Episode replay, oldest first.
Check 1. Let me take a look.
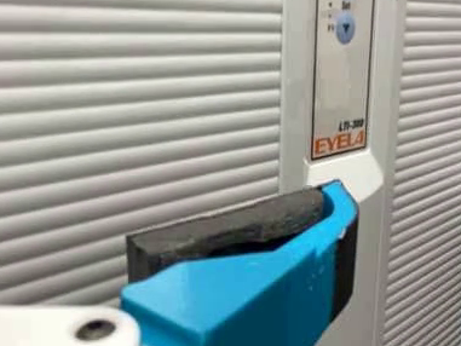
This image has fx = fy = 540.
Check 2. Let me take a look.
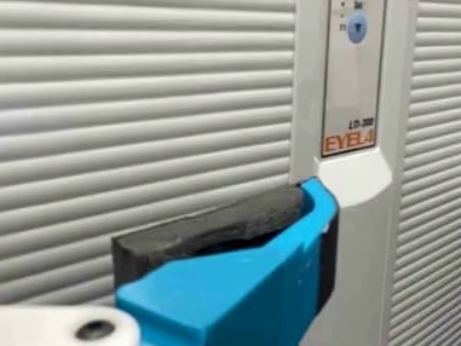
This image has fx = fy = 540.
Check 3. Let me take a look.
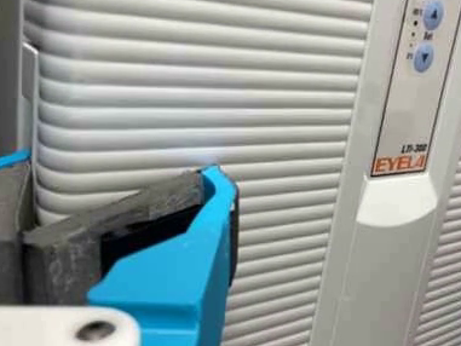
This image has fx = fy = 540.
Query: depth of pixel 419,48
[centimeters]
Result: ~23.2 centimetres
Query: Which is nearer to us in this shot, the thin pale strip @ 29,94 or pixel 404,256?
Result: The thin pale strip @ 29,94
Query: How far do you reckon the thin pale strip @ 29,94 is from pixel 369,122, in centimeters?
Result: ~13.6 centimetres
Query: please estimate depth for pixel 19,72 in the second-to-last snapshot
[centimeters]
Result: ~15.2 centimetres
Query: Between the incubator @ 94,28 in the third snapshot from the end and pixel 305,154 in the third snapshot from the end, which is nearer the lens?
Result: The incubator @ 94,28 in the third snapshot from the end
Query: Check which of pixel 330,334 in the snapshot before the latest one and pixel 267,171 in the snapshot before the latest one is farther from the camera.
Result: Pixel 330,334 in the snapshot before the latest one
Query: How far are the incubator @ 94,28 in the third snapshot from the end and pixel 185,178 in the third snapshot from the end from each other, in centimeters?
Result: ~6.0 centimetres
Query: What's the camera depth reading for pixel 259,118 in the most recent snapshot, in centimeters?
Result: ~20.1 centimetres
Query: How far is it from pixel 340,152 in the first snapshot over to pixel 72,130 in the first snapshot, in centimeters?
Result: ~12.3 centimetres
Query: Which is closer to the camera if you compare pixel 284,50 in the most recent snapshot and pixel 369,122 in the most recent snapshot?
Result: Pixel 284,50 in the most recent snapshot
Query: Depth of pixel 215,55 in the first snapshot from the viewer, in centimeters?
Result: ~18.8 centimetres
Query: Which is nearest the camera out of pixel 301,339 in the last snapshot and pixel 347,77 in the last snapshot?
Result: Pixel 347,77 in the last snapshot
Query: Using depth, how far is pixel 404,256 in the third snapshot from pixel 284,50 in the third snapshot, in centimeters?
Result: ~13.5 centimetres
